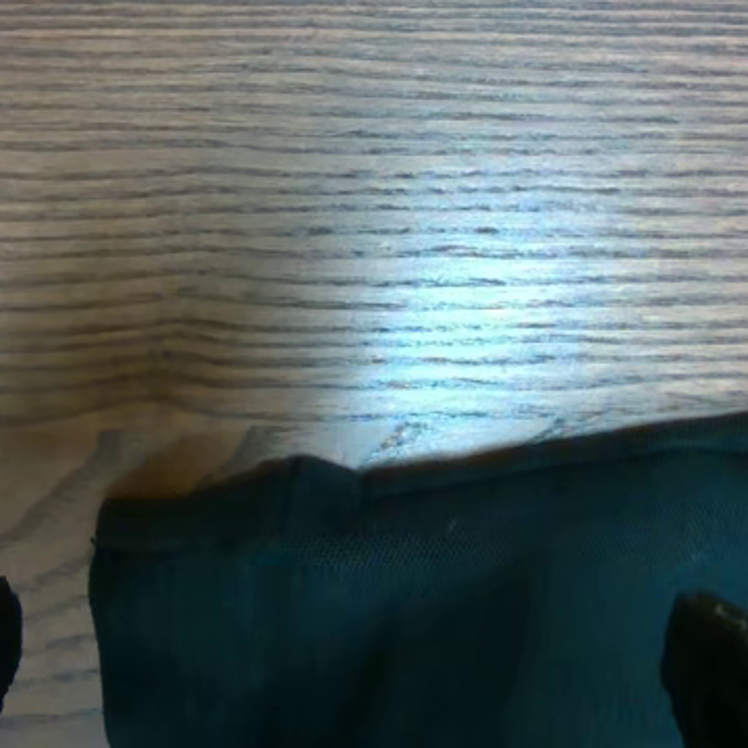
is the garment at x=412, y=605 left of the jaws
no
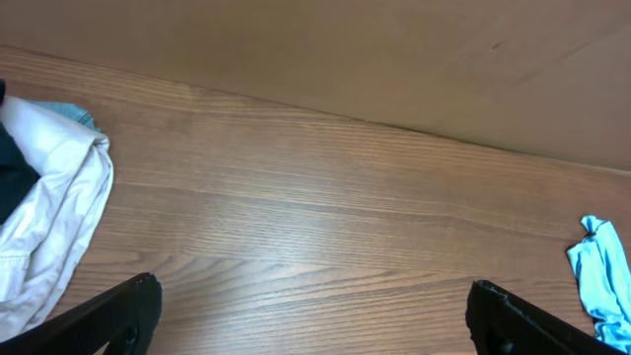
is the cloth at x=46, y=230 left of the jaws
yes
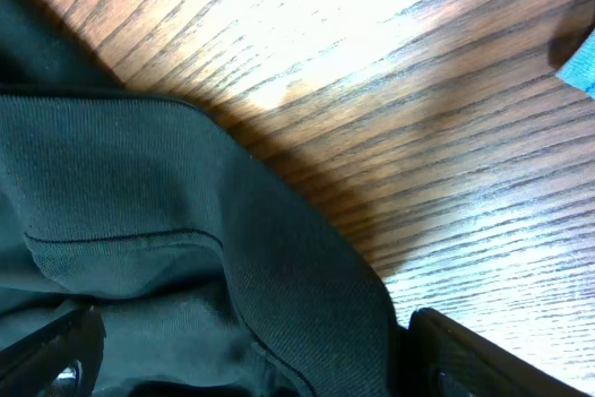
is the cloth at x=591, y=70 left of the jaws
no
